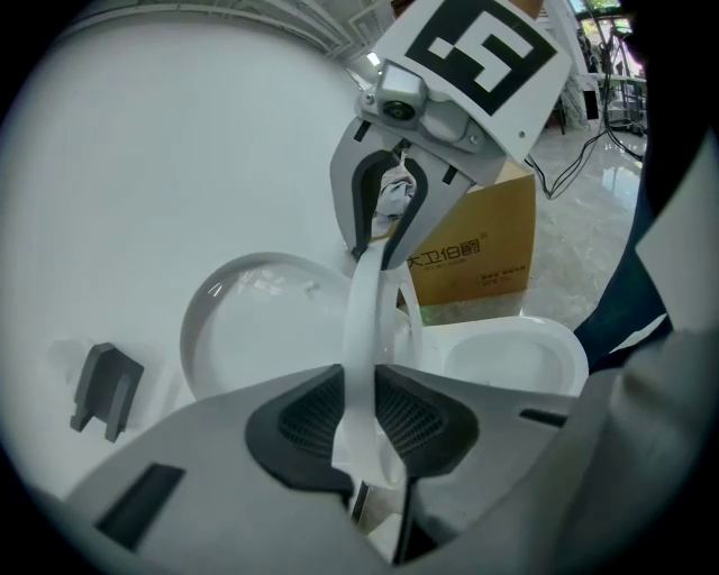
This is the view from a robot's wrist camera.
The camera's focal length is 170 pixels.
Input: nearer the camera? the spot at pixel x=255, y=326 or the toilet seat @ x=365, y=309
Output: the toilet seat @ x=365, y=309
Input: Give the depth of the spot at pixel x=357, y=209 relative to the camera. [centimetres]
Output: approximately 12.7 cm
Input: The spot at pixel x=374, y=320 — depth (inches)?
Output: approximately 4.4 in
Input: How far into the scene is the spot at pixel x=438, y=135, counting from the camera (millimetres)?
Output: approximately 78 mm
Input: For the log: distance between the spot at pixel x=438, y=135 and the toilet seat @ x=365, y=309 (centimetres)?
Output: approximately 12.3 cm
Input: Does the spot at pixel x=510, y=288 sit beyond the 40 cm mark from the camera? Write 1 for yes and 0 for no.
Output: 1
